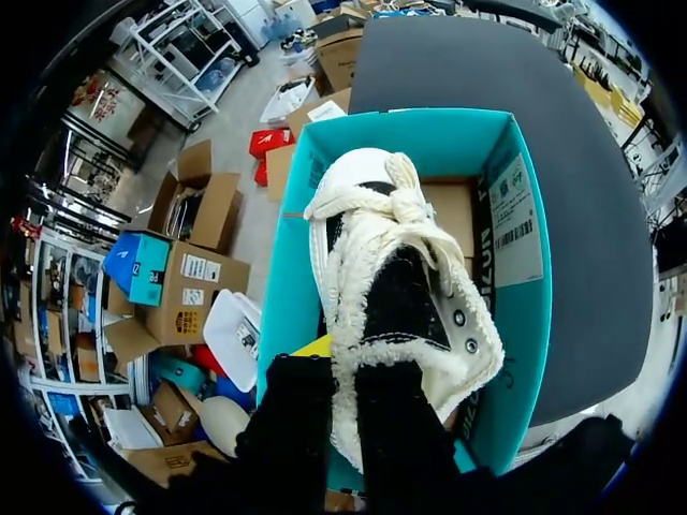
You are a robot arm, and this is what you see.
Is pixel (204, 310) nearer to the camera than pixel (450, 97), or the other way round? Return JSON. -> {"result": "pixel (450, 97)"}
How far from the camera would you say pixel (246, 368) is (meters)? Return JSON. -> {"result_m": 0.842}
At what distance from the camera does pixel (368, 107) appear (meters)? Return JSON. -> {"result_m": 0.379}
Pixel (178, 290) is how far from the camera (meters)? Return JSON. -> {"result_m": 0.813}
